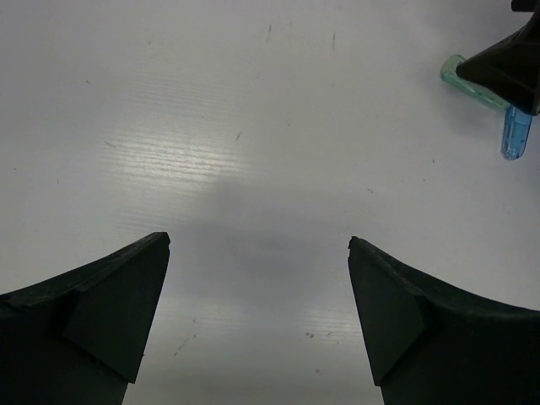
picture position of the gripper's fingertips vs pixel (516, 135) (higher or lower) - lower
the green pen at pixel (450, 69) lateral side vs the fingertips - right
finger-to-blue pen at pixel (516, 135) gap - 34.8cm
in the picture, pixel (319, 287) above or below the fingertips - below
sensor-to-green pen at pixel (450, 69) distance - 33.3cm
